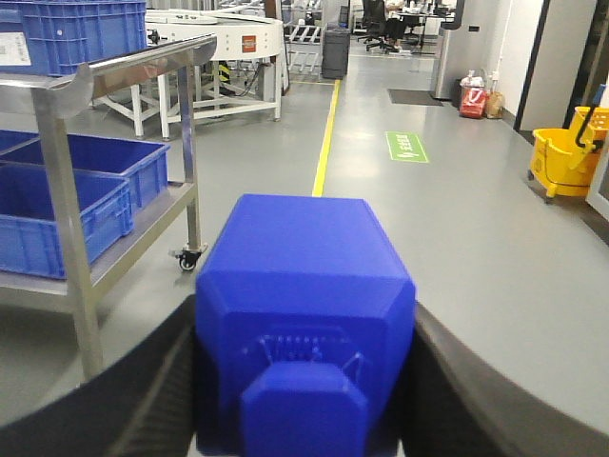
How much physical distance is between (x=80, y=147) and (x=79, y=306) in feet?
2.225

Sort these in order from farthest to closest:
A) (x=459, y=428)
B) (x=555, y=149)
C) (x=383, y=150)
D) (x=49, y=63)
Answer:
(x=383, y=150), (x=555, y=149), (x=49, y=63), (x=459, y=428)

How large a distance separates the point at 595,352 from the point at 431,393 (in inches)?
74.62

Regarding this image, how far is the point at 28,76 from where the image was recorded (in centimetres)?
108.3

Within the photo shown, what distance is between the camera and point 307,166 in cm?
313.1

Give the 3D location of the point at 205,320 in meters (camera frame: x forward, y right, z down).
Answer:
(0.096, -0.021, 0.022)

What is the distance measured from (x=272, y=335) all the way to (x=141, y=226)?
147.8cm

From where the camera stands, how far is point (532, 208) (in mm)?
2702

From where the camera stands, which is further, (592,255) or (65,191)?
(592,255)

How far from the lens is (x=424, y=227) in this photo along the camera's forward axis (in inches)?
95.55

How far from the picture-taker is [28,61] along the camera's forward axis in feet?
3.690

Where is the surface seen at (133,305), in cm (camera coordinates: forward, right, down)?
(174.2, -63.2, 33.5)

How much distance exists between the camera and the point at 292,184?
2.839 m

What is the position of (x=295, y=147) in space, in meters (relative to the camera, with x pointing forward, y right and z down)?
(3.476, -0.076, -0.495)

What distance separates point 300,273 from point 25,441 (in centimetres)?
5.8

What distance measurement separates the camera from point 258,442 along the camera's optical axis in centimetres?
8.6

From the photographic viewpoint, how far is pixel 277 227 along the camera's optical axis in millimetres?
121

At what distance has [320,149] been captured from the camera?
11.361ft

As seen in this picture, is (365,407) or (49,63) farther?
(49,63)

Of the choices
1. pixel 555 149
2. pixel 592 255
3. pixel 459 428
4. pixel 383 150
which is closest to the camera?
pixel 459 428

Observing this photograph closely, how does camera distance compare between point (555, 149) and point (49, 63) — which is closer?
point (49, 63)

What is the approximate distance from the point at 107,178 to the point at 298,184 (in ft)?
5.060

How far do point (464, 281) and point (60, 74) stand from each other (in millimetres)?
1651
